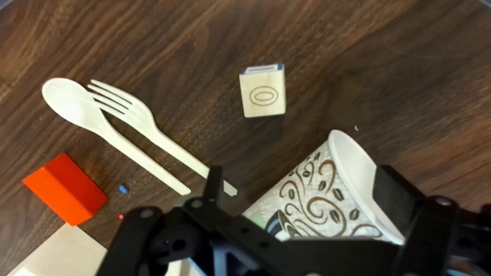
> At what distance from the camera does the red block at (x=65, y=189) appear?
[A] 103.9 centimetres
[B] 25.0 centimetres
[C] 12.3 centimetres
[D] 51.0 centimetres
[B]
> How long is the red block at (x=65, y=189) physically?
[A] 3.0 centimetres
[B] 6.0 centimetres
[B]
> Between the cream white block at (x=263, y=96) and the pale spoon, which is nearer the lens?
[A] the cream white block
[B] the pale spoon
[A]
